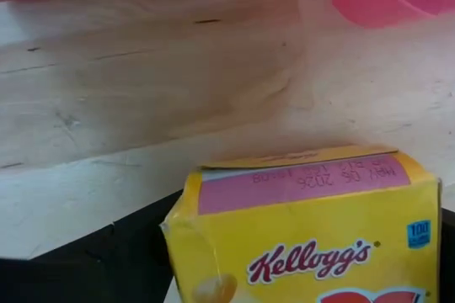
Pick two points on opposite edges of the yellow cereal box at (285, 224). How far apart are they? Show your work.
Physical size ≈ 7.1 cm
Endpoints: (163, 224), (438, 224)
Apparent size = 438 - 163 = 275 px
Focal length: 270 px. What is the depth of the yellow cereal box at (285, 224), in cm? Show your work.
Distance = focal length · physical size / apparent size = 270 · 7.1 / 275 = 7.0 cm
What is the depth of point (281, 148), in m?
0.104
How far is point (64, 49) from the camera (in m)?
0.091
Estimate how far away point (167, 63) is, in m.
0.094
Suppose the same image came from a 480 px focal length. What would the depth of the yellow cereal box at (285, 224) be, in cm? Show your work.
Distance = focal length · physical size / apparent size = 480 · 7.1 / 275 = 12.4 cm
